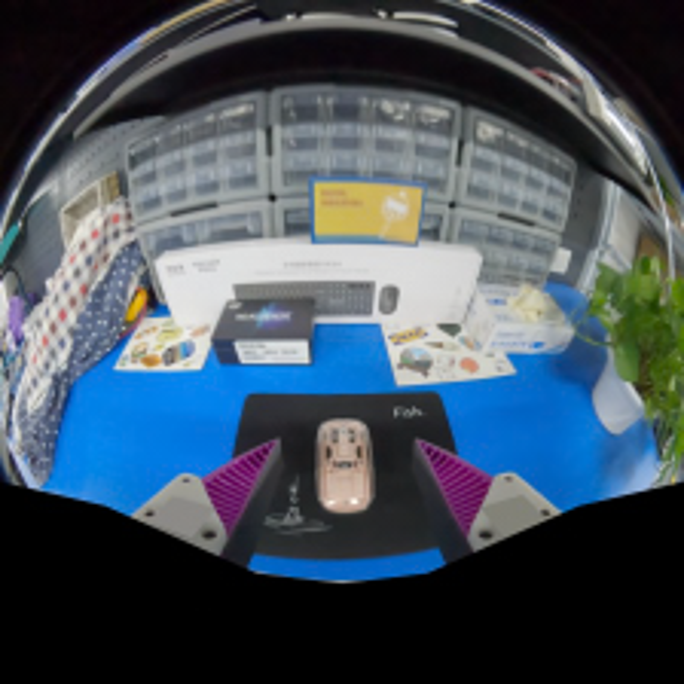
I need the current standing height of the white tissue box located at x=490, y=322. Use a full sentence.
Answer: The white tissue box located at x=490, y=322 stands 7.4 cm high.
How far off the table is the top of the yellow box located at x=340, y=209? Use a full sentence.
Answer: Measured up from the table, the highest point of the yellow box located at x=340, y=209 is at 23.1 cm.
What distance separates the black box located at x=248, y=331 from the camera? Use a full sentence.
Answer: The distance between the lens and the black box located at x=248, y=331 is 36.1 cm.
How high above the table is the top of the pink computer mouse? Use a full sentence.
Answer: The top of the pink computer mouse is 2.5 cm above the table.
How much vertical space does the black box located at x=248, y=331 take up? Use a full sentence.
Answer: The black box located at x=248, y=331 stands 5.6 cm high.
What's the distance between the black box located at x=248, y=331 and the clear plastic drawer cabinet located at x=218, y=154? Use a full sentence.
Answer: The segment joining the black box located at x=248, y=331 and the clear plastic drawer cabinet located at x=218, y=154 has a length of 29.2 cm.
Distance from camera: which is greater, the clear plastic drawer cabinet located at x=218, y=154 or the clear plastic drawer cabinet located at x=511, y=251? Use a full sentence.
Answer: As for the clear plastic drawer cabinet located at x=218, y=154 and the clear plastic drawer cabinet located at x=511, y=251, the farther away is the clear plastic drawer cabinet located at x=511, y=251.
